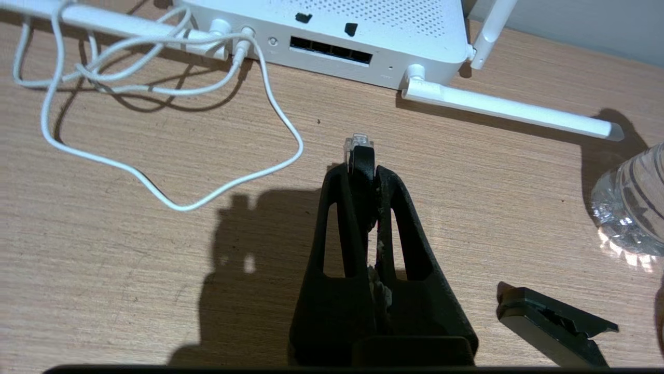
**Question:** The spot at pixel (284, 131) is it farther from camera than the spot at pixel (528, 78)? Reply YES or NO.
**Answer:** NO

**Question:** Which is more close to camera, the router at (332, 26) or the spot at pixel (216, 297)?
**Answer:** The spot at pixel (216, 297), I think.

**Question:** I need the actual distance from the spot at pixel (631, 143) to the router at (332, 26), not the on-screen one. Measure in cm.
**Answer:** Roughly 26.5 cm.

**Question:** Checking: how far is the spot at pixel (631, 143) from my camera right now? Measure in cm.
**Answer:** The spot at pixel (631, 143) sits about 27.4 cm away.

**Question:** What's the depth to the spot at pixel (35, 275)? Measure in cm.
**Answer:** It's about 15.8 cm away.

